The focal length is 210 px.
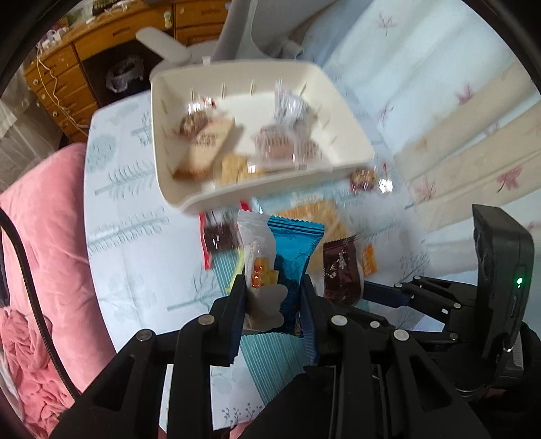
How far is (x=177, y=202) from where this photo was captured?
268mm

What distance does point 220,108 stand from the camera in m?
0.34

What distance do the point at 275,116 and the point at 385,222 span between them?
29.4cm

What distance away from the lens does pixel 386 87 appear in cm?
36.7

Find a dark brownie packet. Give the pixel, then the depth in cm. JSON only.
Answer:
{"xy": [220, 239], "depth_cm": 28.3}

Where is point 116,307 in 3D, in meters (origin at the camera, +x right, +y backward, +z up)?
(-0.234, -0.239, -0.121)

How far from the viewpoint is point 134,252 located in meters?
0.27

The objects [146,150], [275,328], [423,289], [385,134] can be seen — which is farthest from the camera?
[385,134]

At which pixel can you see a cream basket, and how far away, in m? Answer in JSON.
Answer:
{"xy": [344, 111], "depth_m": 0.314}

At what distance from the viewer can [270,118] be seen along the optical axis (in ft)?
1.19

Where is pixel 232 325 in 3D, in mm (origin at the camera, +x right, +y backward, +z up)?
(-15, -77, -39)

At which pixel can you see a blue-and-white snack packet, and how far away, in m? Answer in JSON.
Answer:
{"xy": [287, 256], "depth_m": 0.111}

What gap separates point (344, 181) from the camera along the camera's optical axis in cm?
37.1

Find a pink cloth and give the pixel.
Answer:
(40, 236)

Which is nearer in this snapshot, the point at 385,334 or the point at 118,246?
the point at 385,334

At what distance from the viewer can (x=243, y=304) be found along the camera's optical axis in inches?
3.89

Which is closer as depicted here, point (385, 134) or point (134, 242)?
point (134, 242)

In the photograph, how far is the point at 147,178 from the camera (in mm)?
291

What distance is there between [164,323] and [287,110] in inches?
15.18

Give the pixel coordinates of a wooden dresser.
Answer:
(84,57)

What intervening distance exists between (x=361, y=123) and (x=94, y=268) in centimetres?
62.2

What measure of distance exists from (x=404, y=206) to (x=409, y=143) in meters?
0.15
